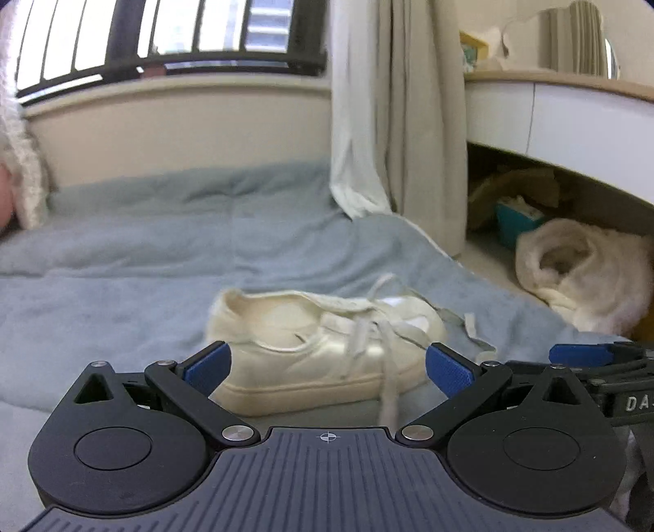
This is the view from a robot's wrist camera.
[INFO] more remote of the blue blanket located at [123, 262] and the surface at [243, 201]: The surface at [243, 201]
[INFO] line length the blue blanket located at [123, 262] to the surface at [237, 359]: 13.8 in
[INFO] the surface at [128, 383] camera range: 3.0 in
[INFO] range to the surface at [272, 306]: 9.7 in
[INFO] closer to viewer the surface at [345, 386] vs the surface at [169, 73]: The surface at [345, 386]
